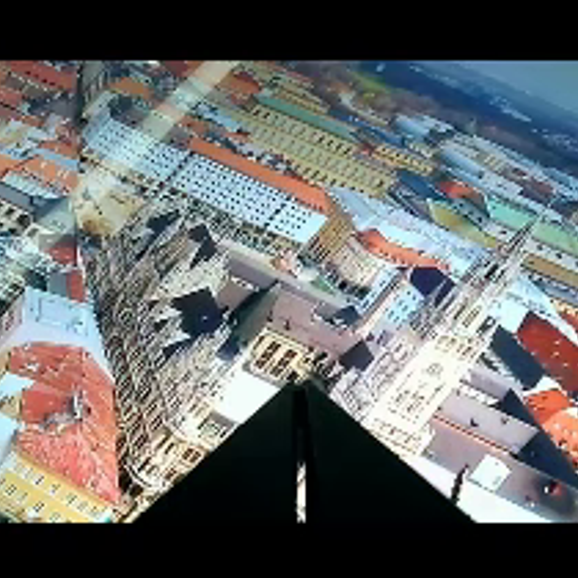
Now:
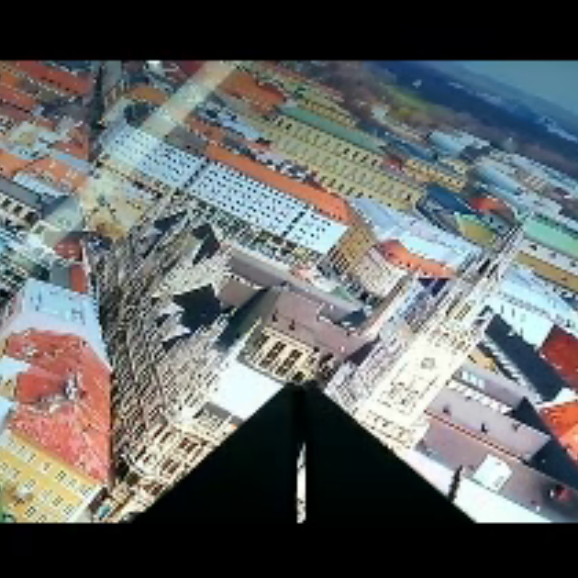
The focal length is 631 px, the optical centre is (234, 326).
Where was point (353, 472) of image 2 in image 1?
on the gripper
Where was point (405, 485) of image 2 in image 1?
on the gripper
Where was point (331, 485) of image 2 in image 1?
on the gripper
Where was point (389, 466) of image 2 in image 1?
on the gripper
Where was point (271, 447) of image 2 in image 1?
on the gripper
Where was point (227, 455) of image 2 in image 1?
on the gripper
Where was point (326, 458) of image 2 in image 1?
on the gripper
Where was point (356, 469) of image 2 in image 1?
on the gripper
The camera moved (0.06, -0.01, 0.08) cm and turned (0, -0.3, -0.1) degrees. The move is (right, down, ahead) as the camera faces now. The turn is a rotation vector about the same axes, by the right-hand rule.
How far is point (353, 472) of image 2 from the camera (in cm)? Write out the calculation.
In image 1: it moves with the camera, so can't triangulate
Estimated depth ~ 11.4 cm
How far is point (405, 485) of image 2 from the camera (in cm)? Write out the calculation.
In image 1: it moves with the camera, so can't triangulate
Estimated depth ~ 11.0 cm
